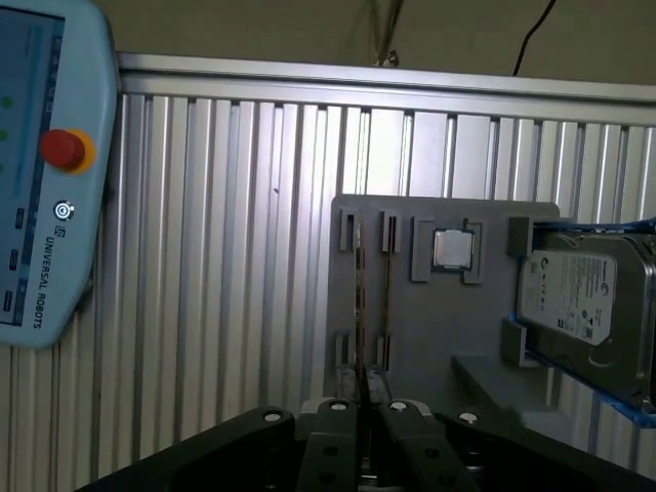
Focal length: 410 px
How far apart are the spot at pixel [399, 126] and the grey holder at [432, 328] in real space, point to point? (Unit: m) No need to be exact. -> Looks like 0.19 m.
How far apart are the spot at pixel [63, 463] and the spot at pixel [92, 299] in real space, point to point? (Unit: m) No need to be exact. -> Looks like 0.16 m.
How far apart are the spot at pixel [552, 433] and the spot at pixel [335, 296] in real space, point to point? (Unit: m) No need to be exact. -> Looks like 0.19 m.
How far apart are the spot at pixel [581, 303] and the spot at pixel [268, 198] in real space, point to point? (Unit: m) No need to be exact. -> Looks like 0.26 m.
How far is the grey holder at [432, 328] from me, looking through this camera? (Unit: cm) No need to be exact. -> 37 cm, roughly.
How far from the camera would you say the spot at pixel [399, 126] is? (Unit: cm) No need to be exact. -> 37 cm or so.
